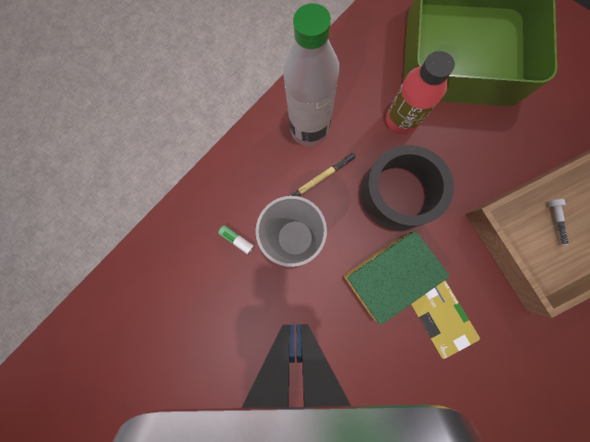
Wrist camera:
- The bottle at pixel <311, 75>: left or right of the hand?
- Right, as far as I can tell.
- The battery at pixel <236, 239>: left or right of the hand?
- Left, as far as I can tell.
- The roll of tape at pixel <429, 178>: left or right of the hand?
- Right, as far as I can tell.
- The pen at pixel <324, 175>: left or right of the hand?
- Right, as far as I can tell.
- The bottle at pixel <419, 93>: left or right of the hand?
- Right, as far as I can tell.
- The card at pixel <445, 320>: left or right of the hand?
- Right, as far as I can tell.
